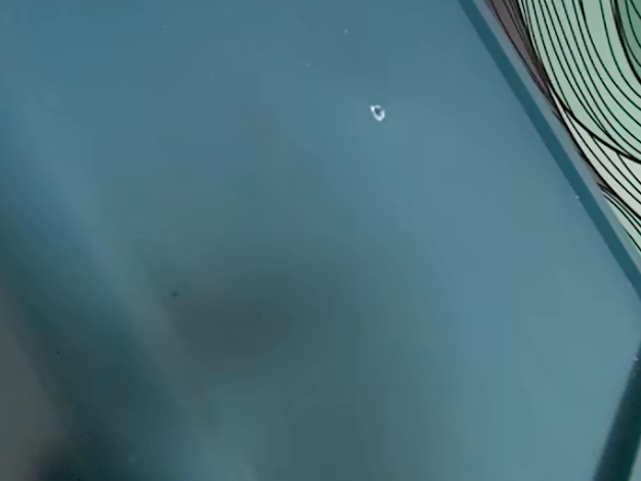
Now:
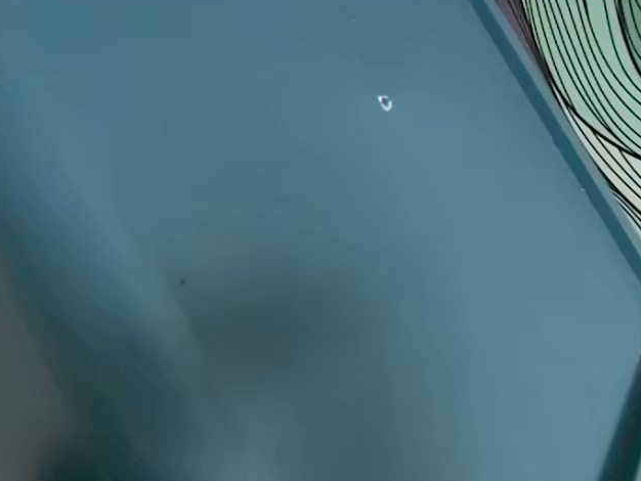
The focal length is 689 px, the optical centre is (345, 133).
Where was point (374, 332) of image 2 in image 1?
[365, 342]
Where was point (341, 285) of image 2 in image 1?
[332, 295]
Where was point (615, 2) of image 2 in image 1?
[612, 6]
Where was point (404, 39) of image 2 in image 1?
[397, 48]
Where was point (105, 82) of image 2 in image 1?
[96, 97]
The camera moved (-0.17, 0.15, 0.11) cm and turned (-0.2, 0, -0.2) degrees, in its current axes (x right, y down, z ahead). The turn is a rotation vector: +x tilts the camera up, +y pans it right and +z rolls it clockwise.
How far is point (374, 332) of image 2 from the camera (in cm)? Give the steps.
Match in image 1: (365, 342)
Lens distortion: small, but non-square pixels can throw off triangulation
Depth by eye ≈ 12.5 cm
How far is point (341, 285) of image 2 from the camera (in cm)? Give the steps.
Match in image 1: (332, 295)
Lens distortion: small, but non-square pixels can throw off triangulation
Depth by eye ≈ 12.4 cm
